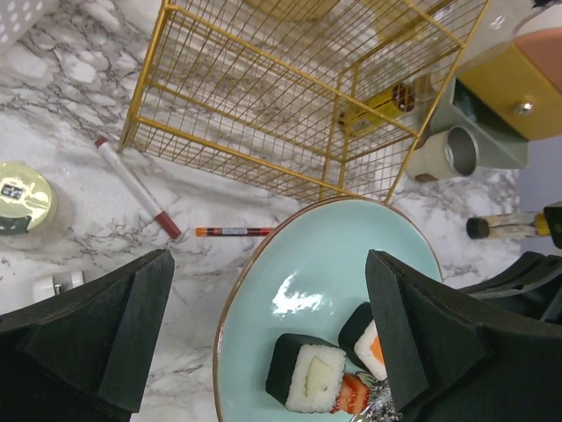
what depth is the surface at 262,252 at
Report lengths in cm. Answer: about 20.0 cm
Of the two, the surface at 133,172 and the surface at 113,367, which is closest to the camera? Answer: the surface at 113,367
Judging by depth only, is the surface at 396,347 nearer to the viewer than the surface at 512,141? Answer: yep
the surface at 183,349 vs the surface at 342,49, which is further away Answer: the surface at 342,49
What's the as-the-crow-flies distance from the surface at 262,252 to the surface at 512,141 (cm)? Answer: about 59.3 cm
